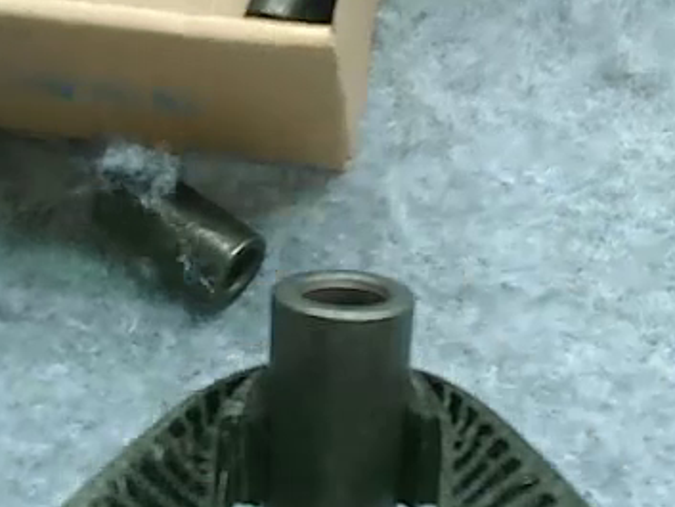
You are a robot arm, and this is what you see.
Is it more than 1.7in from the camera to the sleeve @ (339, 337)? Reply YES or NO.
YES

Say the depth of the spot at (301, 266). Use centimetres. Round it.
Roughly 19cm from the viewpoint.

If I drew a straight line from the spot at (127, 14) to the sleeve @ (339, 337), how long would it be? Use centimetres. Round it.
Just about 9cm.

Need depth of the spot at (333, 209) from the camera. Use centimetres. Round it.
I'd say 20cm.

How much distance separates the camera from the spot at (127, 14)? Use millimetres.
158mm or so.

